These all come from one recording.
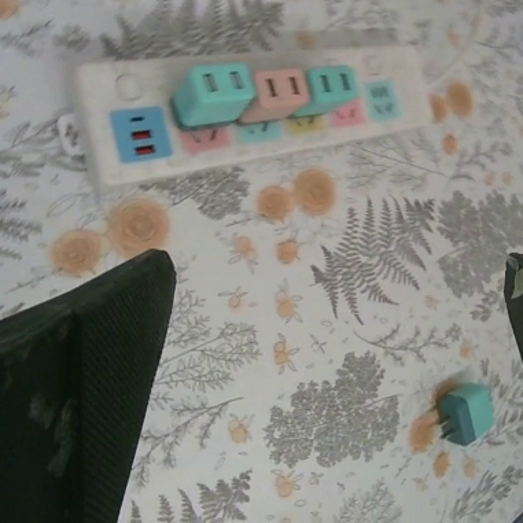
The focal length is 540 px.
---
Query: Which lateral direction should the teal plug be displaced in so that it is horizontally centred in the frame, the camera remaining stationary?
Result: Left
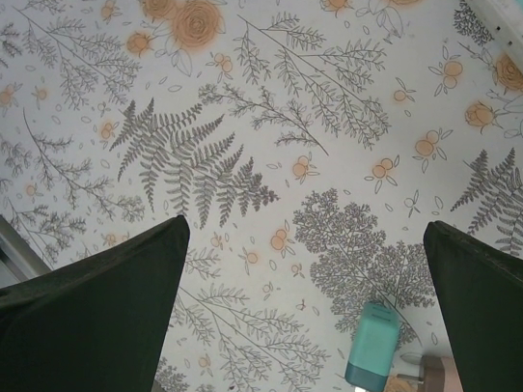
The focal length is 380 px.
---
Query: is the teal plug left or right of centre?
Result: Right
